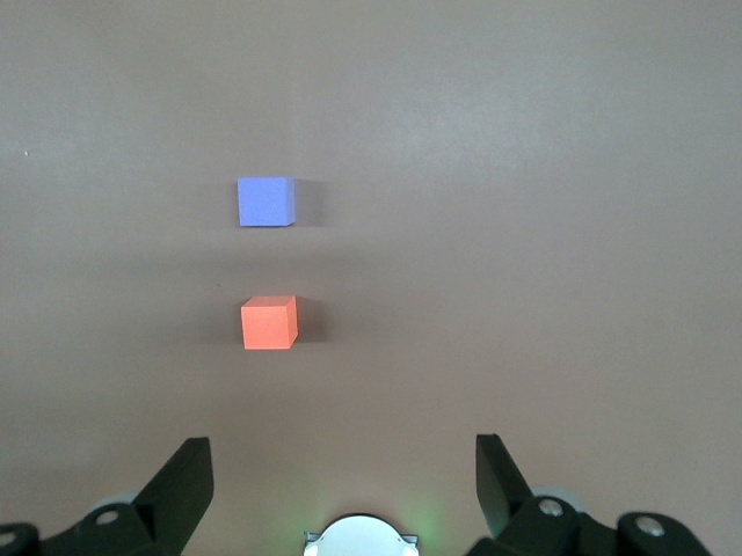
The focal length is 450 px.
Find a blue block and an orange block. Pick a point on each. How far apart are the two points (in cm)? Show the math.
Blue block: at (263, 197), depth ≈ 56.1 cm
Orange block: at (269, 315), depth ≈ 59.5 cm
Gap in the image plane ≈ 15.1 cm
Depth gap = 59.5 - 56.1 = 3.4 cm
Distance = √(gap in the image plane² + depth gap²) = √(15.1² + 3.4²) = 15.5 cm
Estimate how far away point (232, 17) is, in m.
0.570
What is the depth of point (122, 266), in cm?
64.7
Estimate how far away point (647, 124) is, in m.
0.582
